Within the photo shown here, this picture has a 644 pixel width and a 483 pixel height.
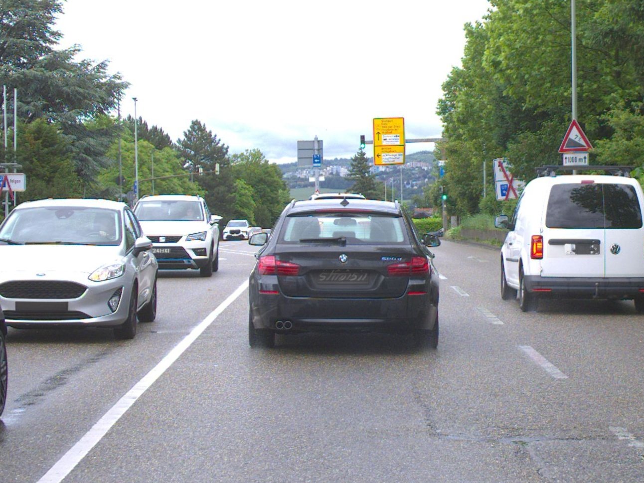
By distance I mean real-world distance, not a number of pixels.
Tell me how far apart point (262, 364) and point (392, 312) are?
1383 mm

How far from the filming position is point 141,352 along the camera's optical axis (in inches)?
619

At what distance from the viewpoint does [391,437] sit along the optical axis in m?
10.3

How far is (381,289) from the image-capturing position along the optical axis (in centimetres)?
1532

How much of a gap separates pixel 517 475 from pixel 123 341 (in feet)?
28.6

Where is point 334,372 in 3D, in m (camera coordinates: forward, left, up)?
(13.89, -0.10, -1.05)

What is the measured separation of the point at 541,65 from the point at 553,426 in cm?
4034

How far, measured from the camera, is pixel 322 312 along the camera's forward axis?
15353 millimetres

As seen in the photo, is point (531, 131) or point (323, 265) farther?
point (531, 131)

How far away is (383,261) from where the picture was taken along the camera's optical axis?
606 inches

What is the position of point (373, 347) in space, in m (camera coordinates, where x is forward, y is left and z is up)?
(16.00, -0.48, -0.99)

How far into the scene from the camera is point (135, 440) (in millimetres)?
10191

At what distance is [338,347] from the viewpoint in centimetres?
1611

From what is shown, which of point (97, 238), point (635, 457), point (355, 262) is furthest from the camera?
point (97, 238)

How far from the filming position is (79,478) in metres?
8.94

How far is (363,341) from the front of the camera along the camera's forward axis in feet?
55.1

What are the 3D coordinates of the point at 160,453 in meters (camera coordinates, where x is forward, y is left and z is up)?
(9.83, 0.92, -1.20)

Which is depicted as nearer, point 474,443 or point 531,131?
point 474,443

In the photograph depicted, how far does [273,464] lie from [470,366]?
5.34 m

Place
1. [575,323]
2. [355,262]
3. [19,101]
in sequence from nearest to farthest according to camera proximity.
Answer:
1. [355,262]
2. [575,323]
3. [19,101]

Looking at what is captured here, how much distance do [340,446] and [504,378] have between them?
155 inches

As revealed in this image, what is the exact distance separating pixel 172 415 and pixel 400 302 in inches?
172
